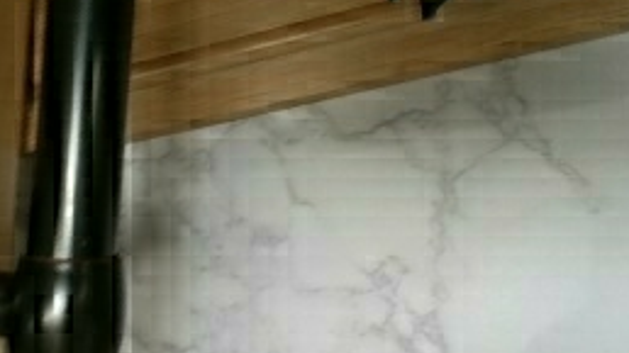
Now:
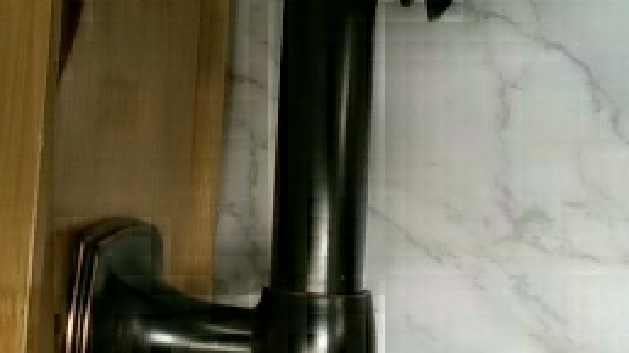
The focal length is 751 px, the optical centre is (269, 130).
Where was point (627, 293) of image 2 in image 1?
out of view
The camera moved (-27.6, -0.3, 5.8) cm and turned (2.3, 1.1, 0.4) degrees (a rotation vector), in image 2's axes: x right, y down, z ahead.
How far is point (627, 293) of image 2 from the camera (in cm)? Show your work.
Same point in image 1: out of view, so can't triangulate
Estimated depth ≈ 23.5 cm
